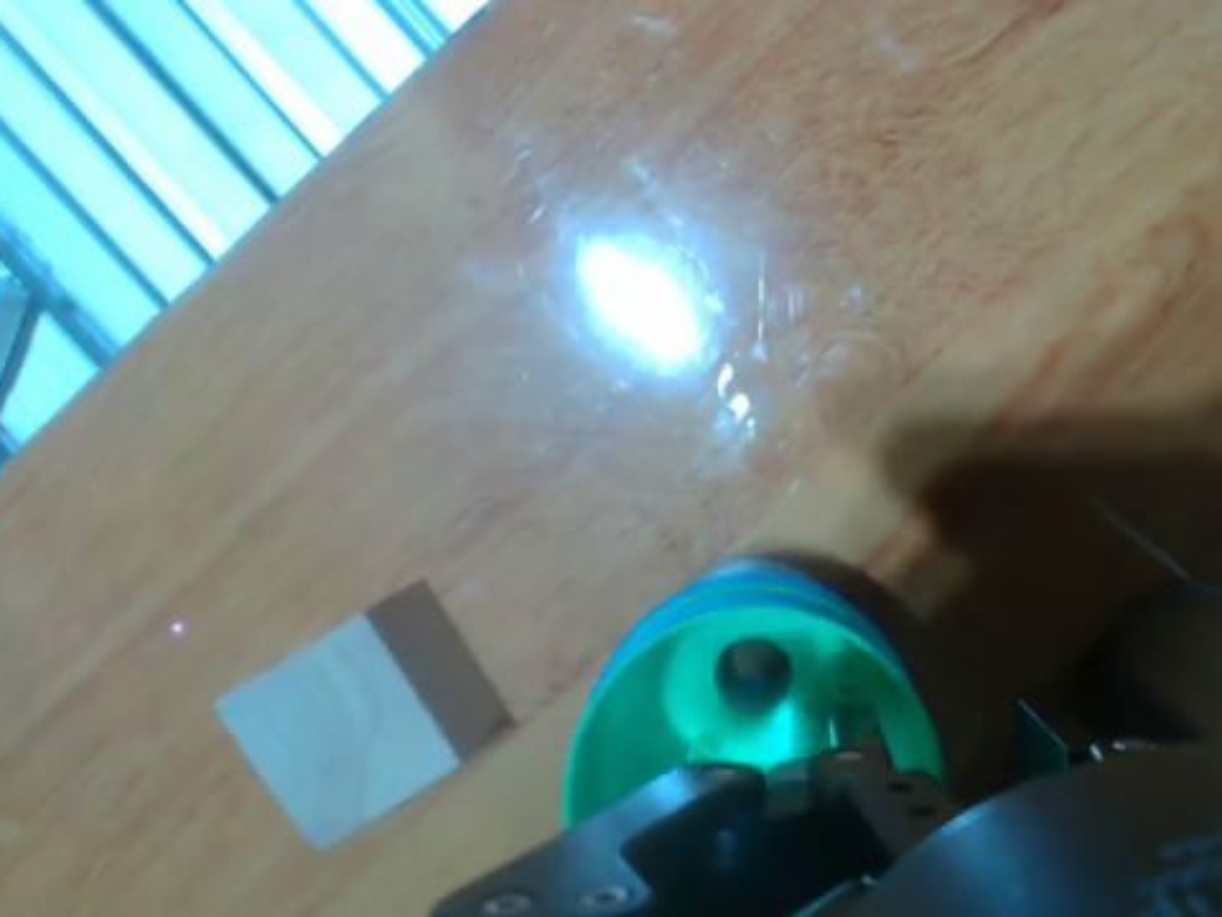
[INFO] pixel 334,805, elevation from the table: 2.0 in
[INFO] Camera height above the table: 13.8 in
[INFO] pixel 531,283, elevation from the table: 0.0 in
